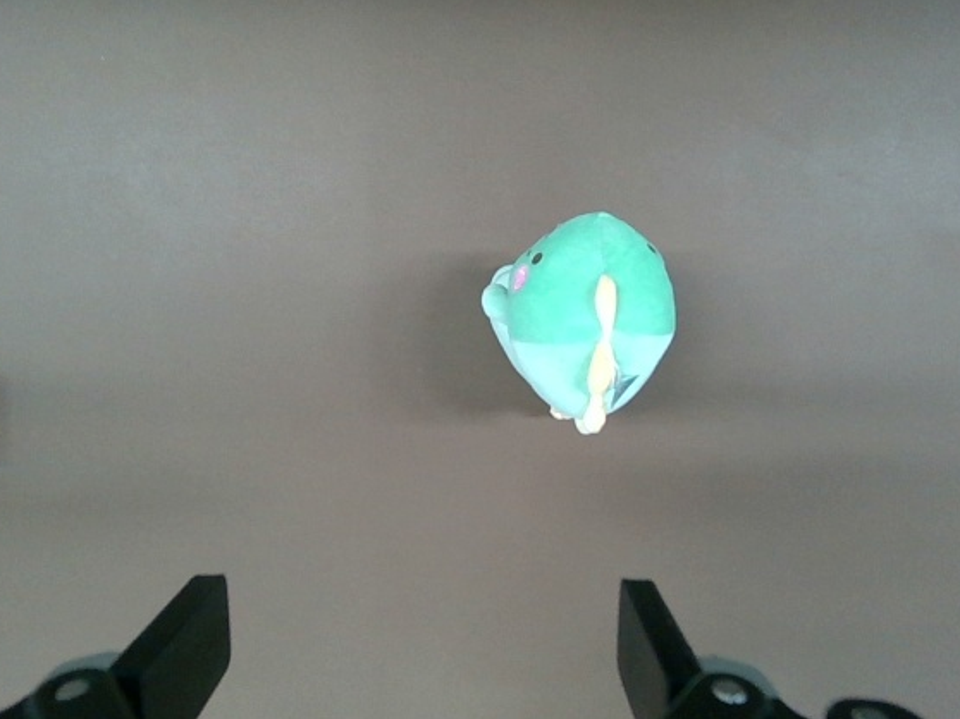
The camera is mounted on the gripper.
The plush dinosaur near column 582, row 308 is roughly 110 millimeters across.
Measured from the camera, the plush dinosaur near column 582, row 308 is 377 millimeters away.
